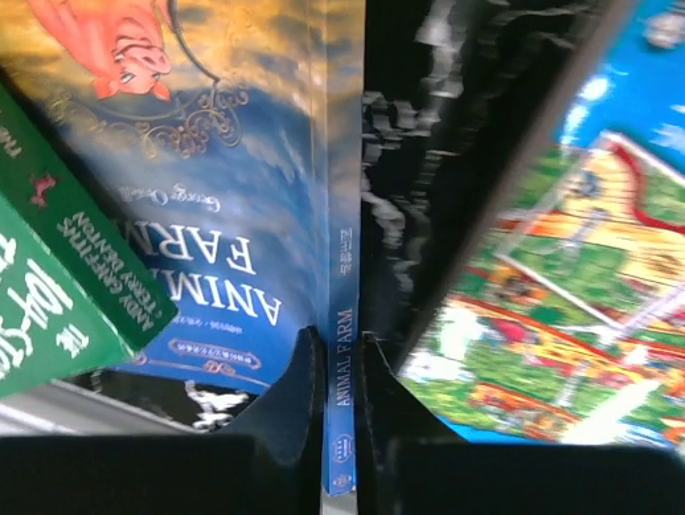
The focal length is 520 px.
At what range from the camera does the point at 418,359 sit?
15.1 cm

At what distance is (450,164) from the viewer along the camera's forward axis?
14.2 centimetres

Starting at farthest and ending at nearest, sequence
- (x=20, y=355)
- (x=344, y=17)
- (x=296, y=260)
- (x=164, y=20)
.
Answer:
1. (x=20, y=355)
2. (x=296, y=260)
3. (x=164, y=20)
4. (x=344, y=17)

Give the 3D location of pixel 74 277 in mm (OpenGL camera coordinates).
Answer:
(-74, -6, -144)

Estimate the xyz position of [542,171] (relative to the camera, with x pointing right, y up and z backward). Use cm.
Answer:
(4.4, 1.9, -11.2)

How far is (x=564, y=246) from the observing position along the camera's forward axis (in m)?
0.12

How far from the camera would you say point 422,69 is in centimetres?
13.1

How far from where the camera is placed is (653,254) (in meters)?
0.12

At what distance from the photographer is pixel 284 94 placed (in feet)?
0.40

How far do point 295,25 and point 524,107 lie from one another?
5.9cm

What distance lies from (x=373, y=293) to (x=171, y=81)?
88mm

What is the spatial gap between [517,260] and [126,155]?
0.354 feet

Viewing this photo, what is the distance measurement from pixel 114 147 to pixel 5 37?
34 mm

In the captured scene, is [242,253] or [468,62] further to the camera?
[242,253]

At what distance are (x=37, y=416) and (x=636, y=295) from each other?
297mm

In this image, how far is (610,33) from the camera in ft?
0.31

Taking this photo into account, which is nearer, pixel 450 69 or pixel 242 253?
pixel 450 69

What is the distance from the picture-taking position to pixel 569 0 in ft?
0.38

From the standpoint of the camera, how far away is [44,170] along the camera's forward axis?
144 mm

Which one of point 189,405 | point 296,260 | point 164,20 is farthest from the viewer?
point 189,405

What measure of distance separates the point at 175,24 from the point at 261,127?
0.03m

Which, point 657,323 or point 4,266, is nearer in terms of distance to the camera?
point 657,323

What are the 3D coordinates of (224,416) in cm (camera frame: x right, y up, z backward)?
(-5.4, -7.3, -23.4)
